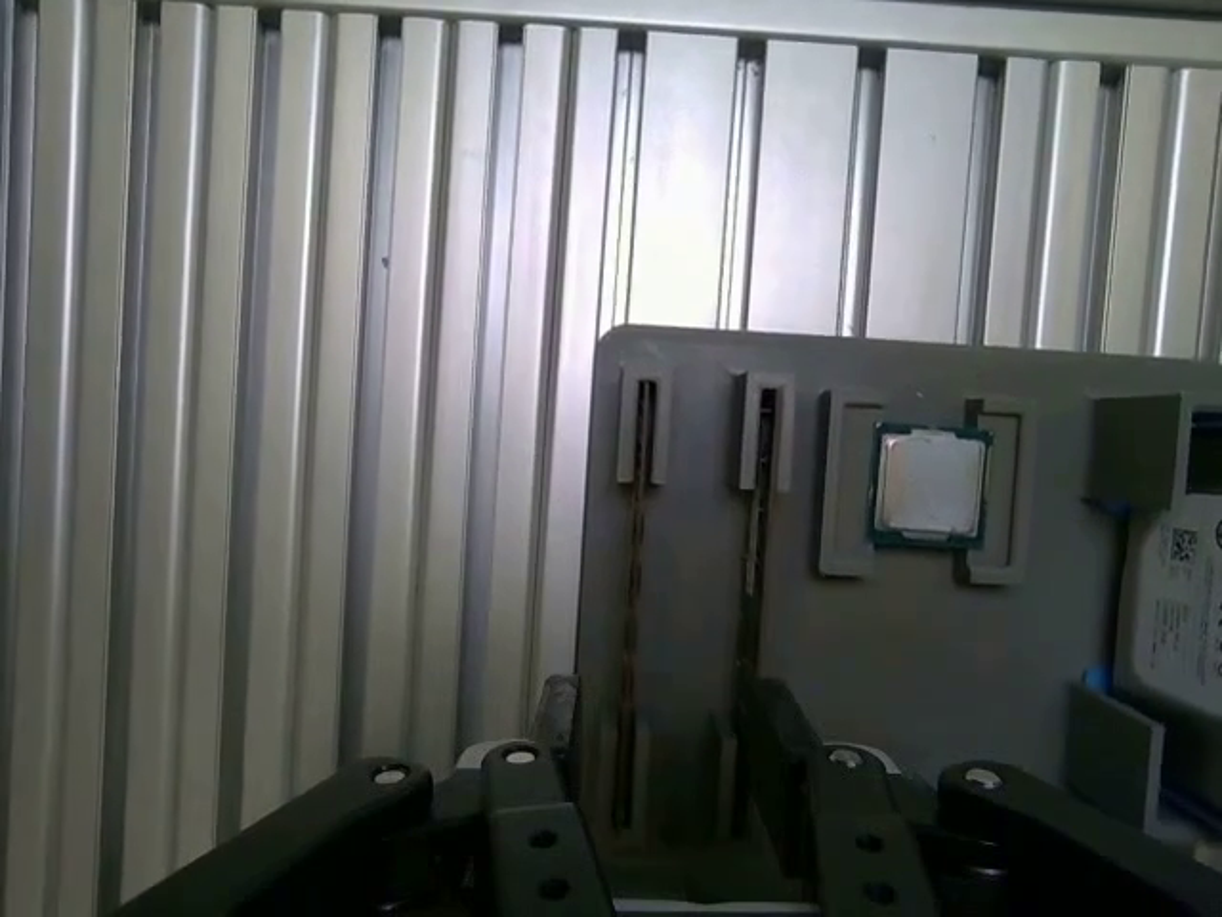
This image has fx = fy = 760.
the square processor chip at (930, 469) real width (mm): 34
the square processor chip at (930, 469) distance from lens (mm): 229
